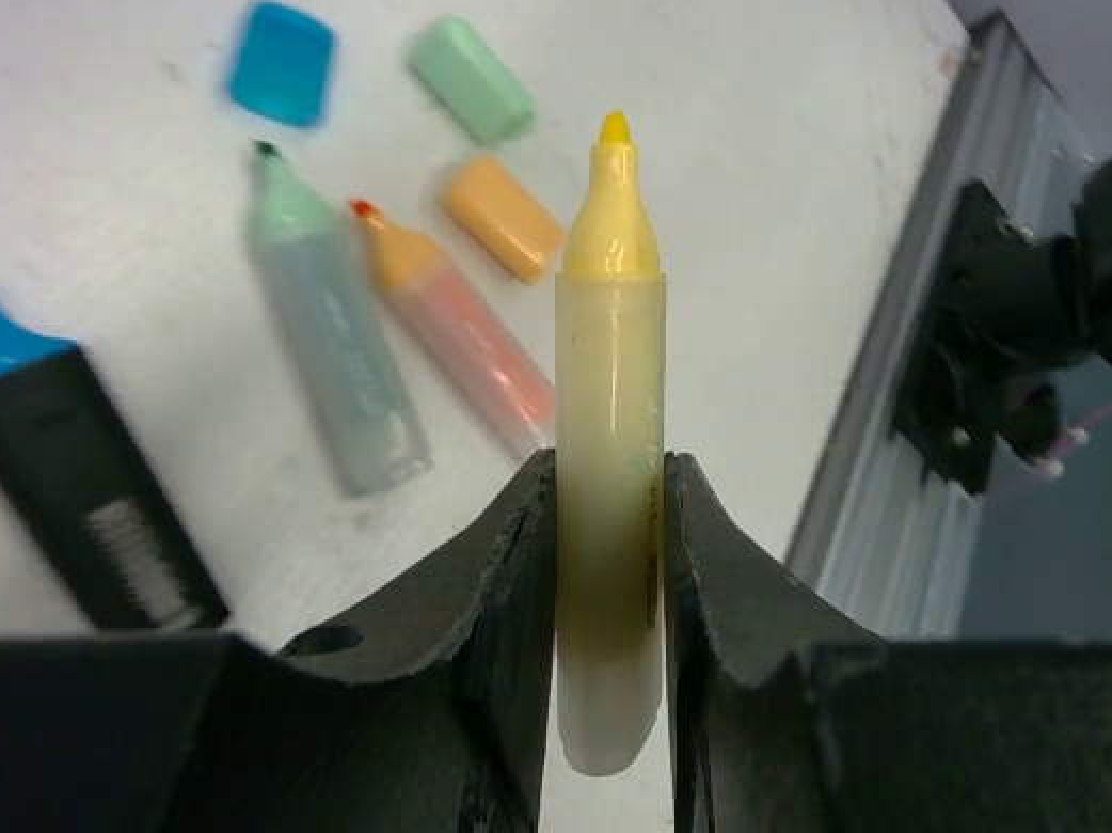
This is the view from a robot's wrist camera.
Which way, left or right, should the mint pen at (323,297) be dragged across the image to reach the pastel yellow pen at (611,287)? right
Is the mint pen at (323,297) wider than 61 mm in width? no
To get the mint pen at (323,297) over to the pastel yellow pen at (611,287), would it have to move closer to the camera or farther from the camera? closer
